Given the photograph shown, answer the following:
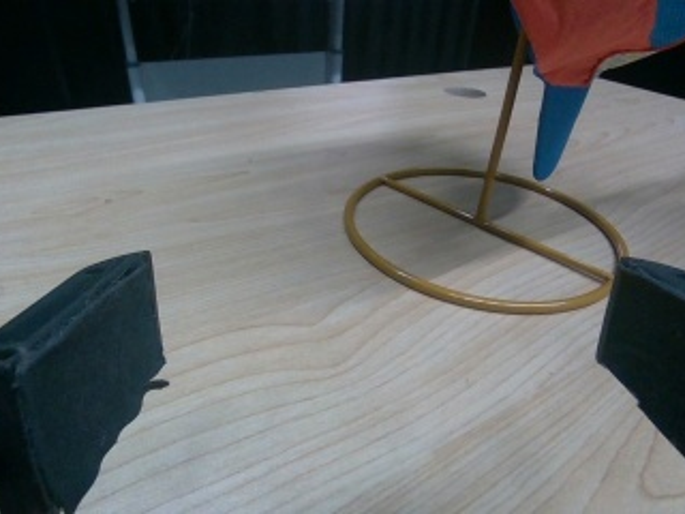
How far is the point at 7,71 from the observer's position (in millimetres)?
1385

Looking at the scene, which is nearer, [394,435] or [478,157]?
[394,435]

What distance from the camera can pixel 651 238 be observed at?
278 mm

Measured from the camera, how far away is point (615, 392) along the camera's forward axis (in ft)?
0.576

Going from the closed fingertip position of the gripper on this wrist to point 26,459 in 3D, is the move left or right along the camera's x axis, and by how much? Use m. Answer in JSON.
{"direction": "left", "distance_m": 0.047}

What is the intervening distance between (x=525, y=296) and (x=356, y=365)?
9.4 centimetres

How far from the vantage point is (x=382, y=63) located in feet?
7.957

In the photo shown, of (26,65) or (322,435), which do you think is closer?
(322,435)

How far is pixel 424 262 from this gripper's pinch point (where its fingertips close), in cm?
13.4

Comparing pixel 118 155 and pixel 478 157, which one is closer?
pixel 118 155

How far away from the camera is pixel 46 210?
0.266 metres

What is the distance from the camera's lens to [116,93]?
1524 millimetres

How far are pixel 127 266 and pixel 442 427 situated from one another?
0.120 metres

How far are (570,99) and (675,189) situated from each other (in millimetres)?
180

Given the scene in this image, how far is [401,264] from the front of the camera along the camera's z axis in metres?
0.239

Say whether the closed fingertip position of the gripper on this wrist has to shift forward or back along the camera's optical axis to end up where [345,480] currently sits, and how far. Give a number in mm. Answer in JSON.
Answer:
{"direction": "forward", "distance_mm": 27}

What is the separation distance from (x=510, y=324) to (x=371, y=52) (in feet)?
7.895

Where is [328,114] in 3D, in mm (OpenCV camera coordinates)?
(-14, -137, 448)

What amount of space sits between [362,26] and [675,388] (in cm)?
247.2

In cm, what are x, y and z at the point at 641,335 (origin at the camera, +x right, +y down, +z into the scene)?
(5.2, 1.4, 8.1)

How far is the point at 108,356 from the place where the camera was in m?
0.073

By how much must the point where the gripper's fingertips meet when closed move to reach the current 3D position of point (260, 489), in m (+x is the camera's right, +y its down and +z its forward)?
(-0.033, 0.061, 0.023)

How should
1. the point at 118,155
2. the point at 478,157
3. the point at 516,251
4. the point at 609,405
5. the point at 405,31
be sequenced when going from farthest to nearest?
the point at 405,31
the point at 478,157
the point at 118,155
the point at 516,251
the point at 609,405

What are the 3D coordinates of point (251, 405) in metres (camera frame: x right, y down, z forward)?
(-0.032, 0.052, 0.161)

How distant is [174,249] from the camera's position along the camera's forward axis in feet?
0.787

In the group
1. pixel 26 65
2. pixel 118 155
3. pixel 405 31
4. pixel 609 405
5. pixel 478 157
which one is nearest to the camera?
pixel 609 405

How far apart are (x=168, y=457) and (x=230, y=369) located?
3.9cm
